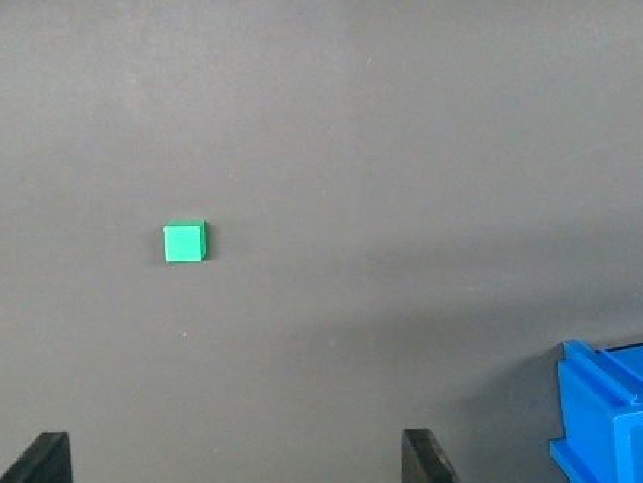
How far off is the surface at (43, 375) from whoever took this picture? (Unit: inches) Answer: 23.7 inches or so.
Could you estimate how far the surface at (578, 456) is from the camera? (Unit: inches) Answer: 24.2 inches.
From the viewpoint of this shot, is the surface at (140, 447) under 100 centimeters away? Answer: yes
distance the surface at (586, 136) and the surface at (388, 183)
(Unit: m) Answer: Approximately 0.200 meters.
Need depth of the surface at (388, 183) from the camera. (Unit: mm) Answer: Approximately 583 millimeters.
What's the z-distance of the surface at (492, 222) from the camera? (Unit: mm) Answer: Estimated at 596 millimeters.
